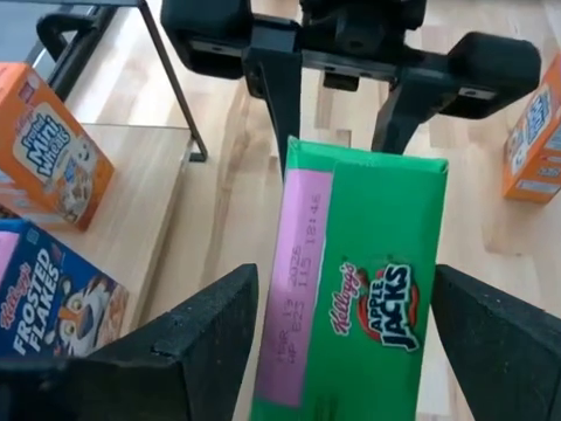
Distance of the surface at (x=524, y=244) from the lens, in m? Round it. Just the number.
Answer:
0.34
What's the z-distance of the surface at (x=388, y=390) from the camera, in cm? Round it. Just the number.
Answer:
8
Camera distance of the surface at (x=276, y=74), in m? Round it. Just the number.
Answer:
0.18
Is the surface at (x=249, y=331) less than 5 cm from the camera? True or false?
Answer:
False
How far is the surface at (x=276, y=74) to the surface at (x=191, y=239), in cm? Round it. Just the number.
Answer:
23
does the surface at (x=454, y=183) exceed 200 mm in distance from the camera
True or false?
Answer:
True
